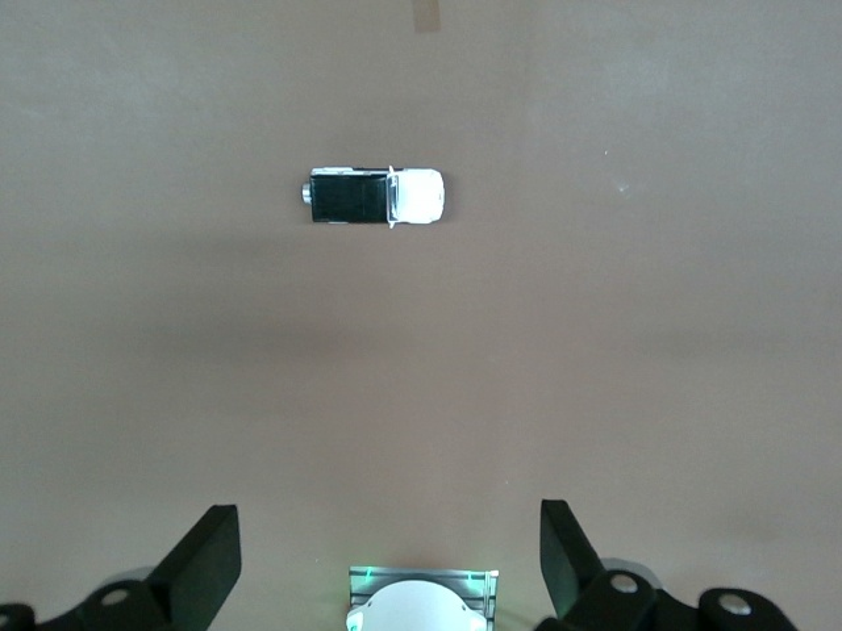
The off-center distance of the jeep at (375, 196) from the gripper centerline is 36 mm to the left.
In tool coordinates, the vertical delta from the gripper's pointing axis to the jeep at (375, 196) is 151 mm up.
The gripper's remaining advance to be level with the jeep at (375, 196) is 326 mm.
